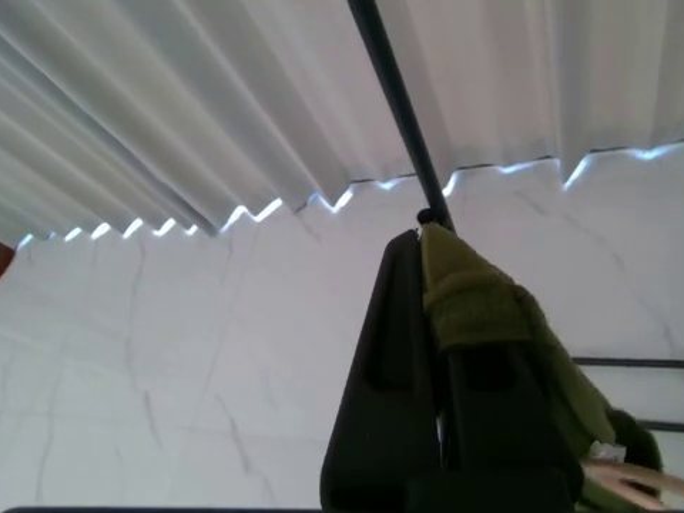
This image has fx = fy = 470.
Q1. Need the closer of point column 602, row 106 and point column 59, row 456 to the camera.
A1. point column 602, row 106

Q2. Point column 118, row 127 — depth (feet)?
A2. 5.0 ft

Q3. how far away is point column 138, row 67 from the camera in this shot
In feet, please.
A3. 4.5 ft

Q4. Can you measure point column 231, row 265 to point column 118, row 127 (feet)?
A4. 1.9 ft

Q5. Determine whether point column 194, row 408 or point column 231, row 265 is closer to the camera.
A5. point column 194, row 408

